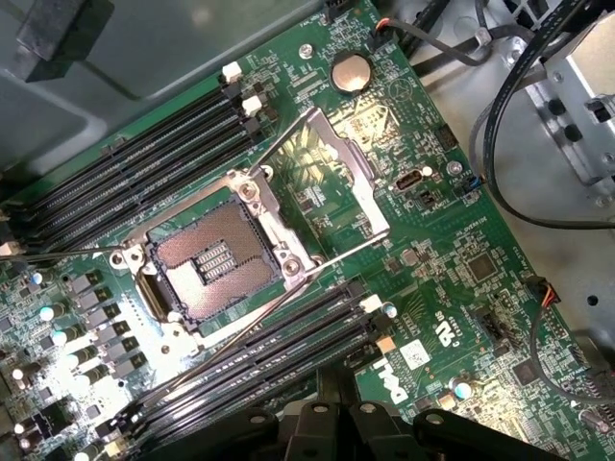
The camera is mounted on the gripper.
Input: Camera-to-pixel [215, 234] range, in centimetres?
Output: around 20.4 cm
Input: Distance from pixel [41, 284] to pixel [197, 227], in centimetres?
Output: around 9.5 cm
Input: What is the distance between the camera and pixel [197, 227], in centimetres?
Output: around 20.4 cm
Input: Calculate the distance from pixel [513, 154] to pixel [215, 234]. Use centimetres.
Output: around 17.3 cm
